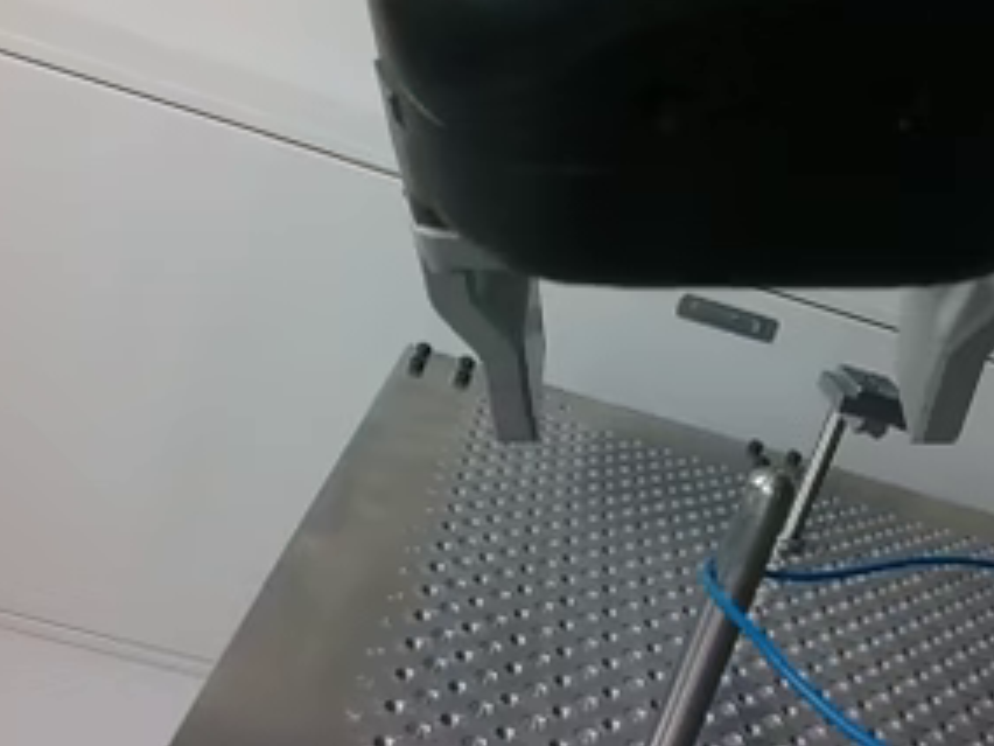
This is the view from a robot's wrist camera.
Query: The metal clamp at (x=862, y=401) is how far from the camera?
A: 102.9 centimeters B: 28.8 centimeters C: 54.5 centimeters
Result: C
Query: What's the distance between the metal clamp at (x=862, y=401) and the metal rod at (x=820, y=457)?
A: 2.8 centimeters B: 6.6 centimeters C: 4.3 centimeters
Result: B
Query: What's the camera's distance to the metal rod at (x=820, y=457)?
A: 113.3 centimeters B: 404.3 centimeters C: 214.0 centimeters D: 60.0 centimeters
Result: D
